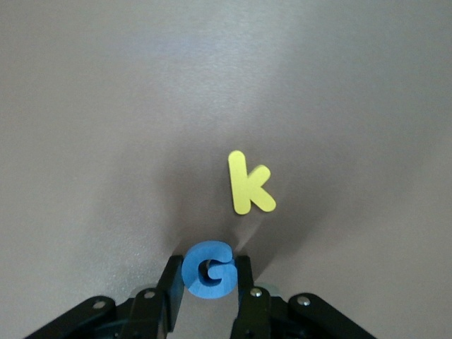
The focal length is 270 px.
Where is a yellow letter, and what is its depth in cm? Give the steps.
Location: (247, 186)
Edge pixels: (230, 183), (268, 179)
Size in pixels = √((268 - 230)² + (183 - 179)²) = 38 px
True size ≈ 2.0 cm
Distance from the camera = focal length × true size / size in pixels = 270 × 2.0 / 38 = 14.2 cm
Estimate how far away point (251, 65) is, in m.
0.143
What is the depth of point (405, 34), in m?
0.141
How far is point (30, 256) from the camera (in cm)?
15.5
